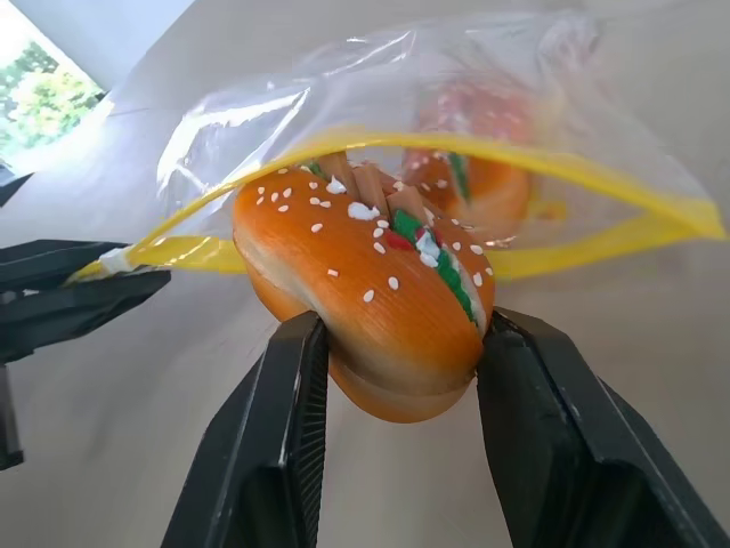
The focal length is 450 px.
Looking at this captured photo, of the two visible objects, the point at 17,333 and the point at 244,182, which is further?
the point at 17,333

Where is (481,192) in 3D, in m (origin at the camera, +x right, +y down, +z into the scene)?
(0.038, -0.026, 0.141)

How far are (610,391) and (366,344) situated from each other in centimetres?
3.8

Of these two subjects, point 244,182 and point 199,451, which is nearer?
point 199,451

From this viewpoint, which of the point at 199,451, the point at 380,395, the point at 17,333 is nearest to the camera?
the point at 199,451

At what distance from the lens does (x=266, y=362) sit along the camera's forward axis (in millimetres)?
71

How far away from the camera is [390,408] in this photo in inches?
3.44

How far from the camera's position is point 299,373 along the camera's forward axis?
0.224 ft

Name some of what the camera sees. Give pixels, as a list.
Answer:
- clear plastic bag (457, 103)
- yellow seal strip (594, 240)

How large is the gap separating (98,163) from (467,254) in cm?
51.9

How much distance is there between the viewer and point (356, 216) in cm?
9.0

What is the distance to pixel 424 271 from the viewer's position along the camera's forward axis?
0.082 meters

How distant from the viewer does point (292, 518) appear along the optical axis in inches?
2.38

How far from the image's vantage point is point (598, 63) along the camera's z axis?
185 mm

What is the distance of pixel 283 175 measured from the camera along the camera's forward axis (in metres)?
0.103

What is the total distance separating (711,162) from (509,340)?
0.111 meters

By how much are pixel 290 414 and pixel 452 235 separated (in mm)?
50

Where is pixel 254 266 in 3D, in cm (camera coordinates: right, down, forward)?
(-2.4, -0.2, 10.2)
